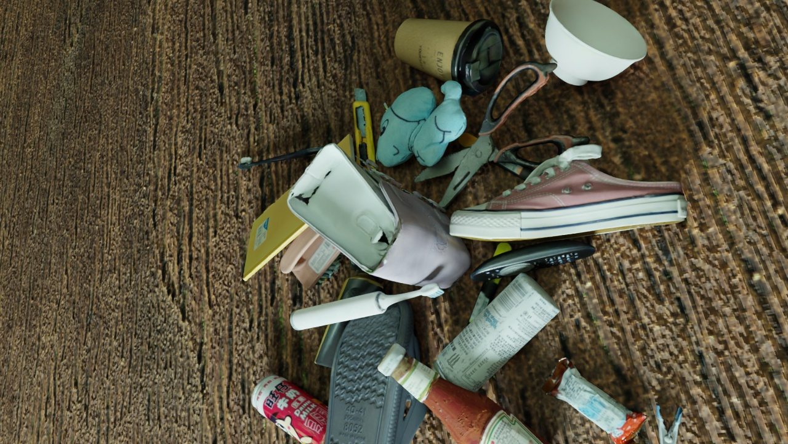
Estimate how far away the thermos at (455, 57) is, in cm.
72.4
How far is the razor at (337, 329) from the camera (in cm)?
72.9
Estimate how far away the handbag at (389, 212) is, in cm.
63.8
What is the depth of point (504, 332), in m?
0.596
